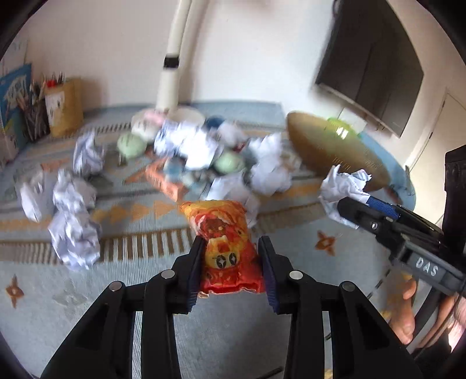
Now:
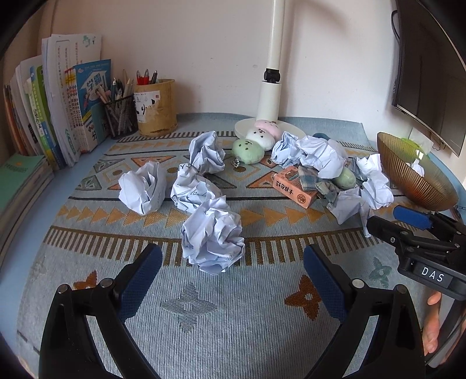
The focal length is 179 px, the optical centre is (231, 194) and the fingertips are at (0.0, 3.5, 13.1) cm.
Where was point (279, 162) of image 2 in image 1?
[159, 154]
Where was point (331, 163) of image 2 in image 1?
[197, 151]
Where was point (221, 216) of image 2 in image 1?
[71, 219]
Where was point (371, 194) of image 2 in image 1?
[261, 179]
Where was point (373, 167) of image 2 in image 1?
[267, 149]
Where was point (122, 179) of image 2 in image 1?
[21, 191]
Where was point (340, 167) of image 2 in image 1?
[209, 155]
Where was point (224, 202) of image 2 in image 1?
[78, 205]
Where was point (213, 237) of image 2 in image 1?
[68, 239]
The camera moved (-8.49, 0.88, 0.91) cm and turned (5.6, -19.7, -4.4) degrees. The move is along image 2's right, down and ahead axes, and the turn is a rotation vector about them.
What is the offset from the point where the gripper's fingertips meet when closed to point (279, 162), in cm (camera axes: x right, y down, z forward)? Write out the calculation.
Same point in image 1: (159, 154)
Lens distortion: too large to triangulate
Depth by eye ≈ 26.2 cm
Right of the camera ≈ 7.4 cm
Down from the camera ≈ -4.9 cm
From the fingertips = (right, down, depth) - fingertips = (7.4, -4.9, 26.2) - (0.0, 3.5, 13.1) = (7.4, -8.4, 13.1) cm
Between the fingers? no
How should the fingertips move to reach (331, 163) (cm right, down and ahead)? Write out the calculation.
Same point in image 1: (197, 151)
Lens distortion: too large to triangulate
Depth by eye ≈ 18.7 cm
Right of the camera ≈ 12.0 cm
Down from the camera ≈ -3.8 cm
From the fingertips = (right, down, depth) - fingertips = (12.0, -3.8, 18.7) - (0.0, 3.5, 13.1) = (12.0, -7.3, 5.6) cm
Between the fingers? no
